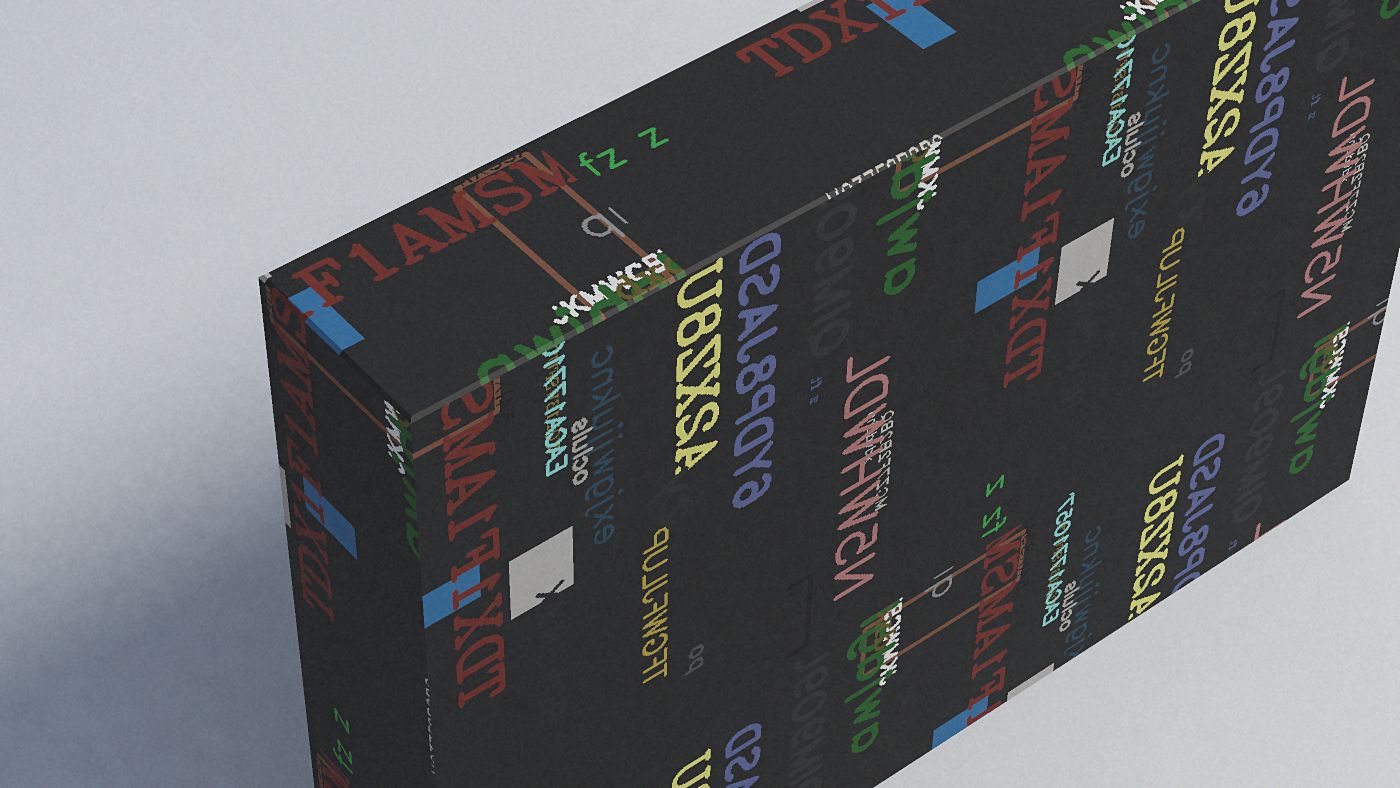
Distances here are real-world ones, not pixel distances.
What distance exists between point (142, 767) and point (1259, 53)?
1.008 feet

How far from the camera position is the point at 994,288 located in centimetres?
68.6

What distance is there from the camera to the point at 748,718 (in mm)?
721

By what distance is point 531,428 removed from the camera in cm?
60.9

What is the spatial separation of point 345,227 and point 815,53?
0.286 meters

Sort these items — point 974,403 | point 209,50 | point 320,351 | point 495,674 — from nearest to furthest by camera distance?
point 320,351
point 495,674
point 974,403
point 209,50

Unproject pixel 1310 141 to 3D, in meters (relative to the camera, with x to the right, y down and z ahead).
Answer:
(0.136, -0.056, 0.737)

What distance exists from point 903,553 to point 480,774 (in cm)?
11.4

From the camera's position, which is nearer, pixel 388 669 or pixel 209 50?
pixel 388 669

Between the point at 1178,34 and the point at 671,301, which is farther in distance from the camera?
the point at 1178,34

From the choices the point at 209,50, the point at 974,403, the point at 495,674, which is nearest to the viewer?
the point at 495,674

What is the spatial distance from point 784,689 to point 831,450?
2.73 inches

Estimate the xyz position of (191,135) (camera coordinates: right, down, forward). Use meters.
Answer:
(-0.145, -0.074, 0.944)

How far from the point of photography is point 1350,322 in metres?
0.801

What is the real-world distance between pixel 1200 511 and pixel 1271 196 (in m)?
0.099

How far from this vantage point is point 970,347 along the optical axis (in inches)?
27.28

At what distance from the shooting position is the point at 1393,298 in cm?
90.2

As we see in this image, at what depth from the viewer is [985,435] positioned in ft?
2.355

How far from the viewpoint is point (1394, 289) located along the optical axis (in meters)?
0.904

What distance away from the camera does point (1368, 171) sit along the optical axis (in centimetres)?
76.3

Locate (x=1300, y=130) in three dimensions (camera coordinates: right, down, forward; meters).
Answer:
(0.133, -0.058, 0.731)

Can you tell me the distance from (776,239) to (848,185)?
0.018 meters

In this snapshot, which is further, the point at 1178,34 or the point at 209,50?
the point at 209,50
